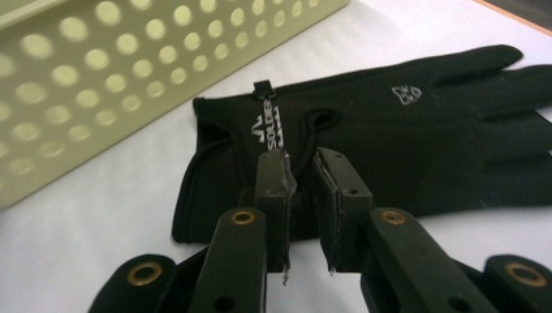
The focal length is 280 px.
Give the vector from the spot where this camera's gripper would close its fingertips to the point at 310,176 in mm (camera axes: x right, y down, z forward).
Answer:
(7, 3, 17)

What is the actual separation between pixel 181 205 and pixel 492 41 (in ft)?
0.73

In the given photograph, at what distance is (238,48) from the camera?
178 millimetres

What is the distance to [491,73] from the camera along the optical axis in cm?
17.1

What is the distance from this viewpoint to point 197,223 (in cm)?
12.4

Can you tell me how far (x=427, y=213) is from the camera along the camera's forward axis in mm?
117

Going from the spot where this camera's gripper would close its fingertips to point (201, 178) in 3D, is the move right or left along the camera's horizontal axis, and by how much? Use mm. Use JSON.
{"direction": "left", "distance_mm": 46}

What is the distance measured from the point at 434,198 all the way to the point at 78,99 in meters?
0.17

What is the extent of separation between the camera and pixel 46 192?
0.515ft

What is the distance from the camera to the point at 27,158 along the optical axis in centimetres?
14.0

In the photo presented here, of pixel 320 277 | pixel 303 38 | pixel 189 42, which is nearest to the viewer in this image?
pixel 320 277

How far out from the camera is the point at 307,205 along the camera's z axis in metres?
0.12

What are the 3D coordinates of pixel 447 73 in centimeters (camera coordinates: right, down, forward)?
(10.4, -5.0, 17.0)

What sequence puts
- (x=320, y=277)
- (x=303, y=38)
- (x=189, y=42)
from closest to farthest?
1. (x=320, y=277)
2. (x=189, y=42)
3. (x=303, y=38)

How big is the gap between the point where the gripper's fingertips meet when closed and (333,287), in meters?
0.05

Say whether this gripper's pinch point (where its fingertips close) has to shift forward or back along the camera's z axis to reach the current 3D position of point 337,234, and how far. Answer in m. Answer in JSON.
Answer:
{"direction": "back", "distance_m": 0.037}

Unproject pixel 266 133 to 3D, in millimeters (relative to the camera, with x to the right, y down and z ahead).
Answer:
(-5, -12, 156)

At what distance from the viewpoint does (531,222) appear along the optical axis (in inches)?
4.42

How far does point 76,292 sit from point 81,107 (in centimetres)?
8.8

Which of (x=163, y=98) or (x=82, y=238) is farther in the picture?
(x=163, y=98)

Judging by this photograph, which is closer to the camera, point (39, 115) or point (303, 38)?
point (39, 115)

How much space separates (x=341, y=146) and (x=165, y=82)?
0.10 meters

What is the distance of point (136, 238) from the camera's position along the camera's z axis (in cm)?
14.0

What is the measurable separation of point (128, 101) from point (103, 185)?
0.05 metres

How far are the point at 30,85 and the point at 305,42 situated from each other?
0.518 ft

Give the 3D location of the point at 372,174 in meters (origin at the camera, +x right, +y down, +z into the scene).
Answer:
(0.046, 0.008, 0.132)

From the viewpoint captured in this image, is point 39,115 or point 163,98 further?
point 163,98
